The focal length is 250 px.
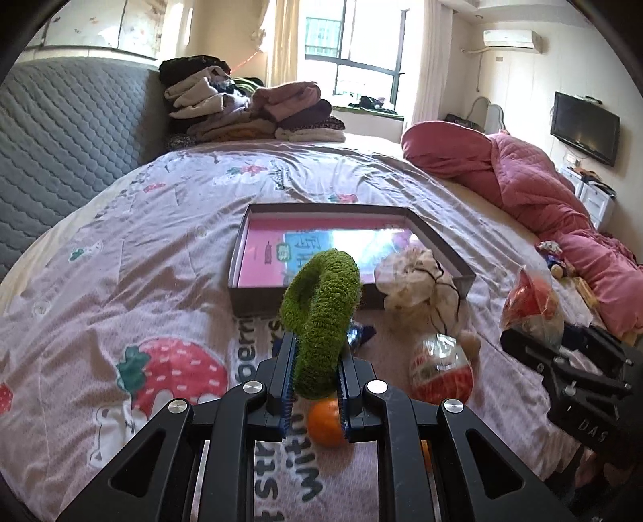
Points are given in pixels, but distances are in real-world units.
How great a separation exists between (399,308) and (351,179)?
51.0cm

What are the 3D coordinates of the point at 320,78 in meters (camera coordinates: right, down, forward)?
(0.046, -2.695, 2.603)

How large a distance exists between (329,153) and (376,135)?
230.3 cm

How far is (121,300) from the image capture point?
0.236 m

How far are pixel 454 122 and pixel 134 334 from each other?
3607 millimetres

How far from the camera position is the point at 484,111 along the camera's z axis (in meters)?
2.233

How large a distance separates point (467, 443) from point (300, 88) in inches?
55.98

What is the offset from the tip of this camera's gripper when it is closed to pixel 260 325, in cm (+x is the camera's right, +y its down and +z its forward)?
(-5.7, 1.5, 10.8)

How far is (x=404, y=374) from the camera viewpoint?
20.1 cm

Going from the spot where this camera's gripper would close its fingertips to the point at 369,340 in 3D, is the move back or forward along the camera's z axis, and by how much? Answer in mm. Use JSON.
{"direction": "forward", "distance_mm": 98}

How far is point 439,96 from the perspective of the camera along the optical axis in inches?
87.59

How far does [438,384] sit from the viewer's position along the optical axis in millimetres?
156

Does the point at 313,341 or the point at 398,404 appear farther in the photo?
the point at 313,341

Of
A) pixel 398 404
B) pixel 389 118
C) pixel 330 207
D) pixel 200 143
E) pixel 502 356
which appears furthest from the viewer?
pixel 389 118

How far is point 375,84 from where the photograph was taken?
273.9 centimetres

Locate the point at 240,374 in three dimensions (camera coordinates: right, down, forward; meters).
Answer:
(-0.065, 0.084, 0.190)

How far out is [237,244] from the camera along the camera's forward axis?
0.992 feet

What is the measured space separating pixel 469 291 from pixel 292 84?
1293 millimetres

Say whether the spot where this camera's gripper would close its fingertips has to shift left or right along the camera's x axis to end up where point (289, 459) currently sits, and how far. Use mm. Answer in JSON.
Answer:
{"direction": "left", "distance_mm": 20}

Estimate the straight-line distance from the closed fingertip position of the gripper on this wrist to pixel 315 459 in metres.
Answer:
0.098

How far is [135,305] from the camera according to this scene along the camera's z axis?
0.775 ft

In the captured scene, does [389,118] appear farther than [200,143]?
Yes

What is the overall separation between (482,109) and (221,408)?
152.19 inches

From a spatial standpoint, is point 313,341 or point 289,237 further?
point 289,237

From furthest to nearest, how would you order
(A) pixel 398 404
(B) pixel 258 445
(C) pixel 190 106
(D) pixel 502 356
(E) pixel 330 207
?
(C) pixel 190 106, (E) pixel 330 207, (D) pixel 502 356, (B) pixel 258 445, (A) pixel 398 404

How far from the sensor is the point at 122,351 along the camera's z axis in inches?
6.97

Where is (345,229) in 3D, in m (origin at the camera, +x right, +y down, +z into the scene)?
(0.047, -0.076, 0.410)
